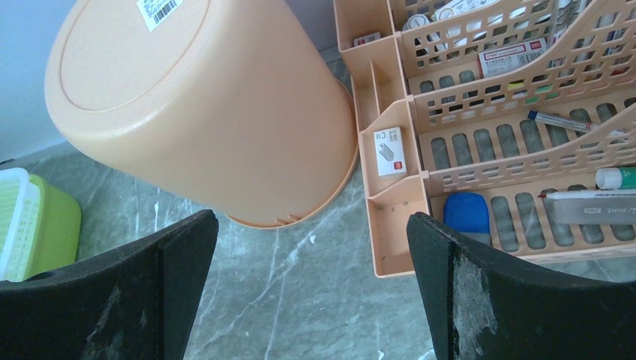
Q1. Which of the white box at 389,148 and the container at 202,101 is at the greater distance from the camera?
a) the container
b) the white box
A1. b) the white box

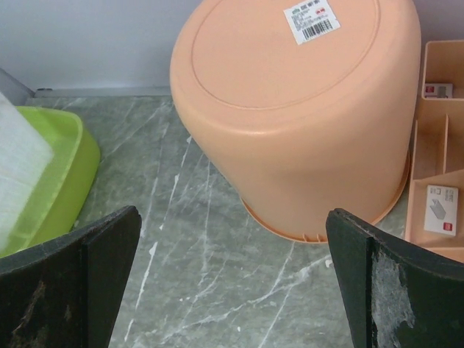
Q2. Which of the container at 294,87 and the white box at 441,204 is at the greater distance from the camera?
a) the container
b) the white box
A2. b) the white box

